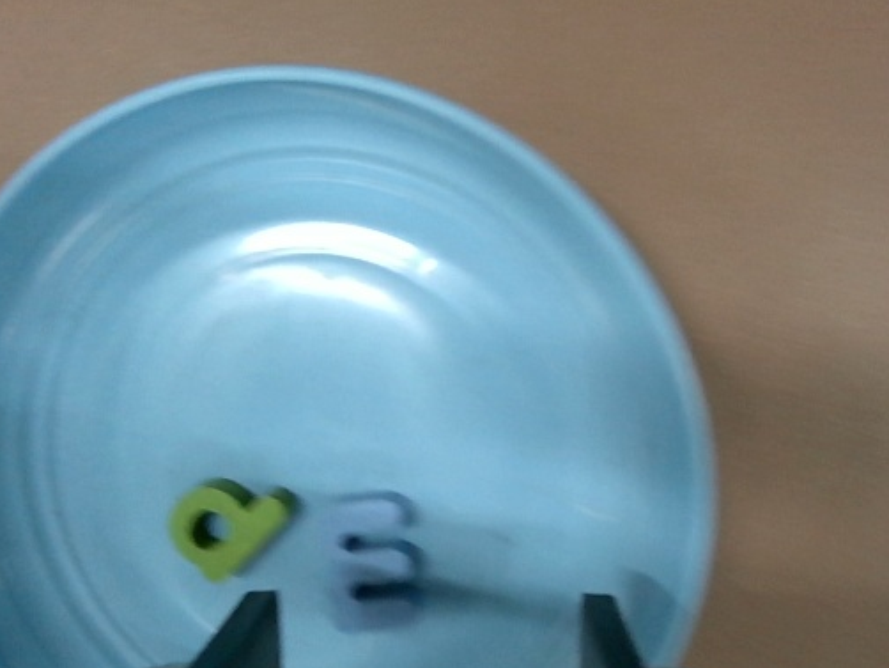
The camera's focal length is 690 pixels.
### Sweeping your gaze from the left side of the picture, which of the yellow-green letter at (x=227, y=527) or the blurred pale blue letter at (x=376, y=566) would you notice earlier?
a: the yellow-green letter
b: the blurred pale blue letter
a: the yellow-green letter

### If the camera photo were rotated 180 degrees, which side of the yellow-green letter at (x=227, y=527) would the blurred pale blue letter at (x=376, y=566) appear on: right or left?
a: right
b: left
b: left

